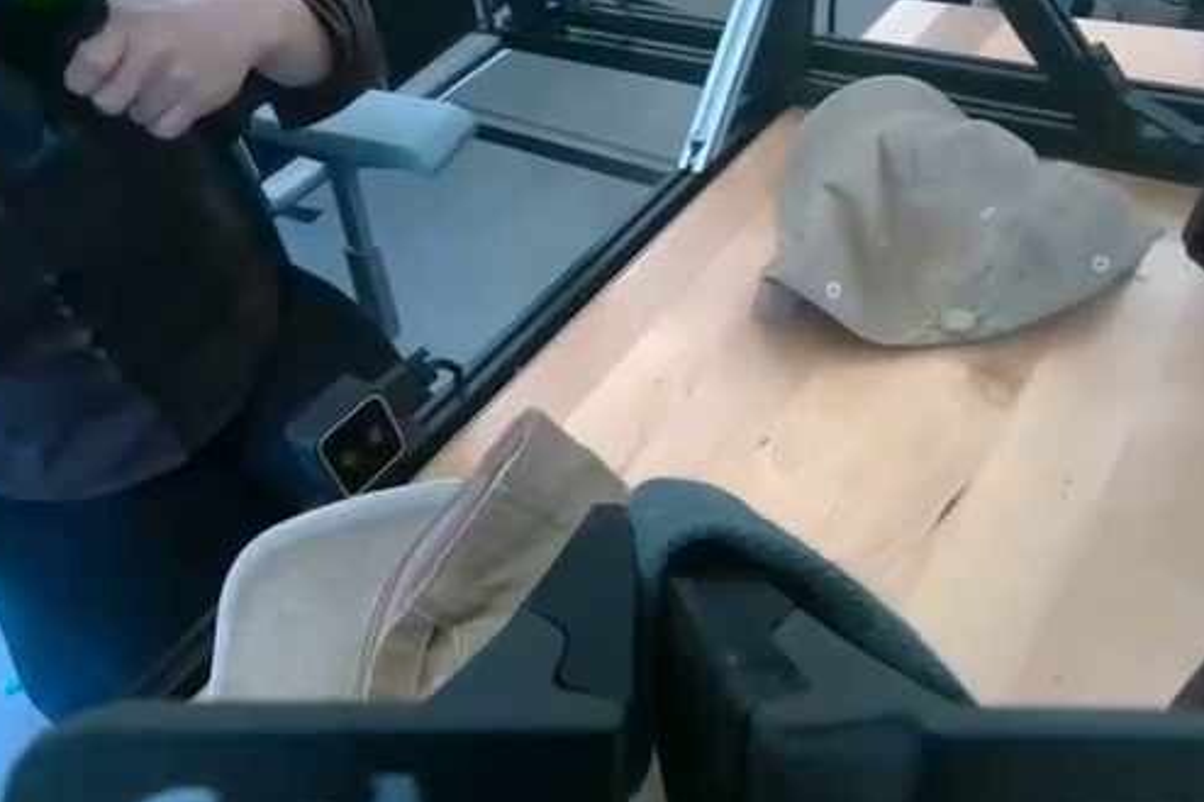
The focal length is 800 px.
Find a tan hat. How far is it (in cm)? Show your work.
Location: (954, 237)
Edge pixels: (781, 185), (1135, 265)
Size in the image = sqrt((1135 - 781)^2 + (265 - 185)^2) = 363 px
Actual size: about 18.5 cm
Distance = focal length * actual size / size in the image = 800 * 18.5 / 363 = 40.8 cm
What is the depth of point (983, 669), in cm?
30.9
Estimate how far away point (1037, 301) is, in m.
0.404
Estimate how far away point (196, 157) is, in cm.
65.0
